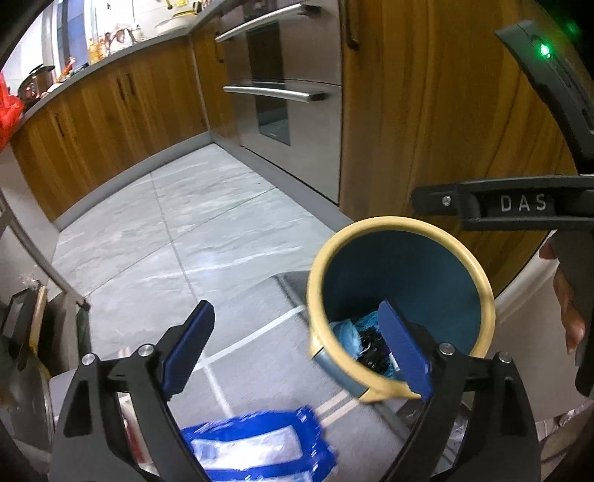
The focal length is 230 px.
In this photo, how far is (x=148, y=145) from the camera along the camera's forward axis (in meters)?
1.030

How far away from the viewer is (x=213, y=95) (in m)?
0.913

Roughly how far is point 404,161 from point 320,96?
22.9cm

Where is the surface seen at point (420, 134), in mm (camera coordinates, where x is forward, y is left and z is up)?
(298, -204, 177)

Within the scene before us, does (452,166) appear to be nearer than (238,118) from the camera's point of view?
Yes

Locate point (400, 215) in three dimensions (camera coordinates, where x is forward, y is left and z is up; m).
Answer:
(0.426, -0.216, 0.057)

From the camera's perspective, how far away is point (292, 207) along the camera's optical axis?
0.781 m

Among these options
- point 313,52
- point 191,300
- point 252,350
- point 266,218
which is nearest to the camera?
point 252,350

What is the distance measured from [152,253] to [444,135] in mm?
858

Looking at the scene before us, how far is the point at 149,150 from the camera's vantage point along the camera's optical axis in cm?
105.5

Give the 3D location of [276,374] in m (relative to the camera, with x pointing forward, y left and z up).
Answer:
(0.221, 0.020, -0.145)

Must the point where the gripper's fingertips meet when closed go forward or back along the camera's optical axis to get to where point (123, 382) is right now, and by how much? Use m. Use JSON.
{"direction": "back", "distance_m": 0.079}

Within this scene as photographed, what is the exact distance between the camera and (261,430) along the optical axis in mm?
162

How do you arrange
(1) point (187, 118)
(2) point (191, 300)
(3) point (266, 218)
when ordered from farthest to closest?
(1) point (187, 118) > (3) point (266, 218) > (2) point (191, 300)

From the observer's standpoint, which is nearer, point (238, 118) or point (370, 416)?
point (370, 416)

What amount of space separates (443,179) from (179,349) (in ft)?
1.305

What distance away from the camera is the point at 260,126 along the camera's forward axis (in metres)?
0.714

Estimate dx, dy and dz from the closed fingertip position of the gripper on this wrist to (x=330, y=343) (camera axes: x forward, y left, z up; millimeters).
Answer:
(79, -37, -65)

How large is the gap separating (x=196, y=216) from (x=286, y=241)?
1.224 feet

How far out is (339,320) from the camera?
0.427 metres

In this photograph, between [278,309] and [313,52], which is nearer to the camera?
[278,309]

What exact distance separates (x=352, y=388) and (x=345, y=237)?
0.196m

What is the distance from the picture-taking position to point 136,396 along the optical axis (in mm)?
45

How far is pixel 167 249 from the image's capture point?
2.263 feet

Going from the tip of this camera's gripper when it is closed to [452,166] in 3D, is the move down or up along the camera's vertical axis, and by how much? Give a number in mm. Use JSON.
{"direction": "up", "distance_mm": 155}

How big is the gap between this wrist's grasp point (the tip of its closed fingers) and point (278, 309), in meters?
0.154

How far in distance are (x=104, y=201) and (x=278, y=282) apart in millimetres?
1354
